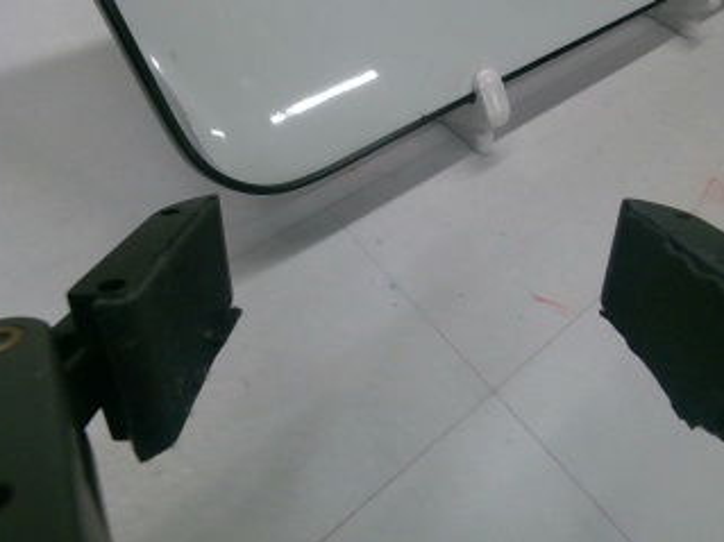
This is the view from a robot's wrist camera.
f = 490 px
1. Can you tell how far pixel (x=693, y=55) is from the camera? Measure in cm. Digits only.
26.6
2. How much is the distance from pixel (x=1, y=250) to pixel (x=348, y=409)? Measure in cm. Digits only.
13.5
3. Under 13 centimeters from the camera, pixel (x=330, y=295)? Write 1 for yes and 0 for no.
0
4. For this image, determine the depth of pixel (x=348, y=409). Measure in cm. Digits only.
15.4
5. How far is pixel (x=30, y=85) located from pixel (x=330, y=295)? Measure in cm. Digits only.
17.0
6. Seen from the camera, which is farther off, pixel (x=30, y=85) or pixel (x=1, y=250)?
pixel (x=30, y=85)
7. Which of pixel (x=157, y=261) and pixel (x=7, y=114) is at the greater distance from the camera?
pixel (x=7, y=114)
